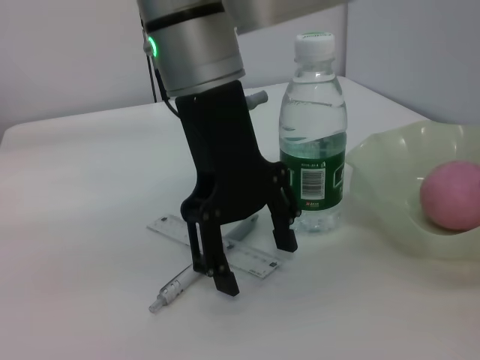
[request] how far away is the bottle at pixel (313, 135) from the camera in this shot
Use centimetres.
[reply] 38.1 centimetres
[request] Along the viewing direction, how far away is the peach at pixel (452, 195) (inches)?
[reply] 15.5 inches
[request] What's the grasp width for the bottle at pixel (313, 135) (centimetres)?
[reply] 5.7 centimetres
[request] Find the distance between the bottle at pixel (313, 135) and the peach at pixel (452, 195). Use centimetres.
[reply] 13.1 centimetres
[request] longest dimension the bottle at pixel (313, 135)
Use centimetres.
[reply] 17.6 centimetres
